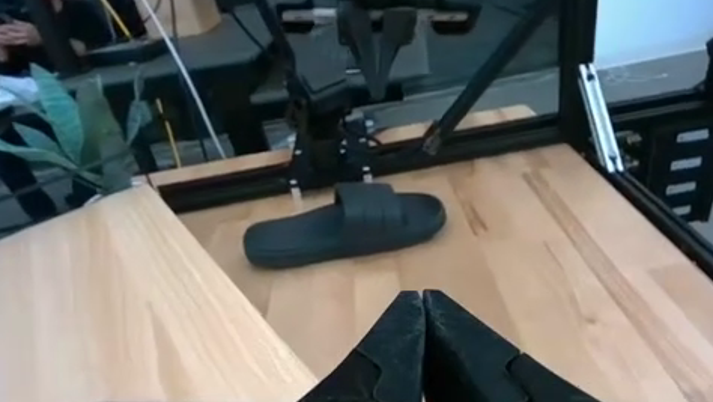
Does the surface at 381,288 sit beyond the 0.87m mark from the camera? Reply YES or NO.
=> NO
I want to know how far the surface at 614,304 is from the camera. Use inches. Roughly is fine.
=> Approximately 17in.
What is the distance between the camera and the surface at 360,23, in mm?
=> It's 446mm away.
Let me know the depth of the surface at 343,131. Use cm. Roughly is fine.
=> Around 73cm.
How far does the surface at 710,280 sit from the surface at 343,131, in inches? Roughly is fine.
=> About 19in apart.
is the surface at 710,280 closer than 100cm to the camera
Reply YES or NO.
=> YES
